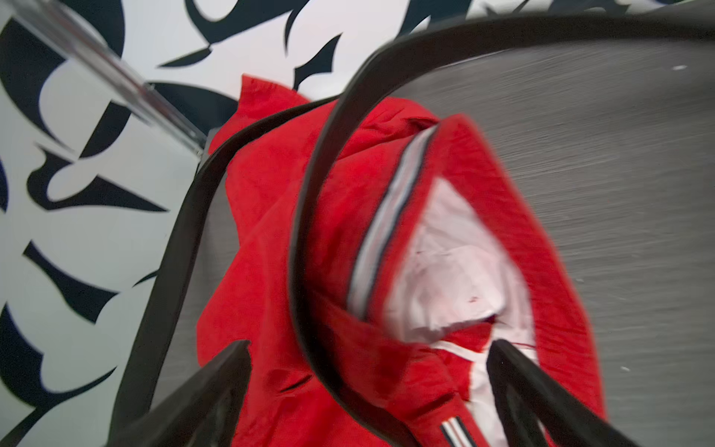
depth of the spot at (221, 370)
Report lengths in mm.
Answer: 83 millimetres
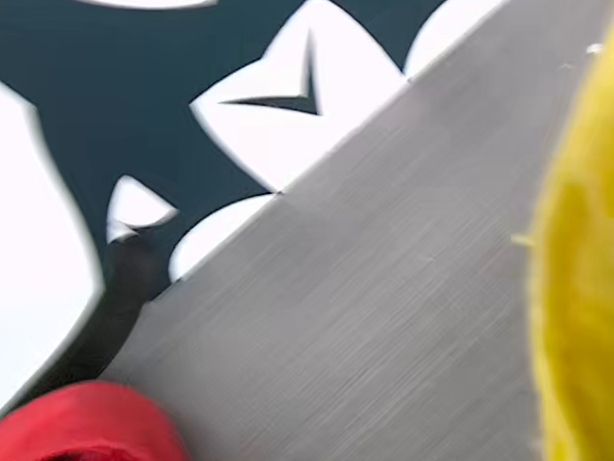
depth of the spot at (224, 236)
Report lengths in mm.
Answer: 515 millimetres
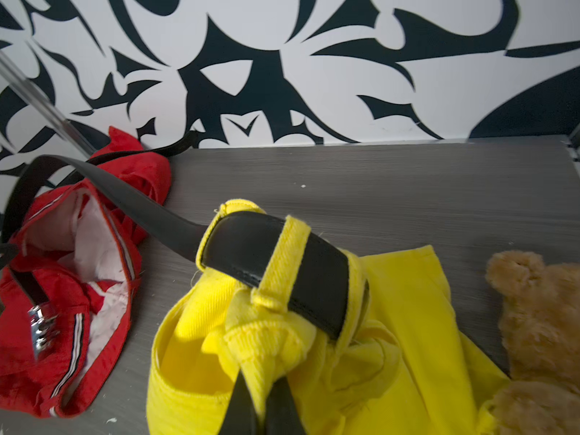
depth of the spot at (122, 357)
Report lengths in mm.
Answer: 367 millimetres
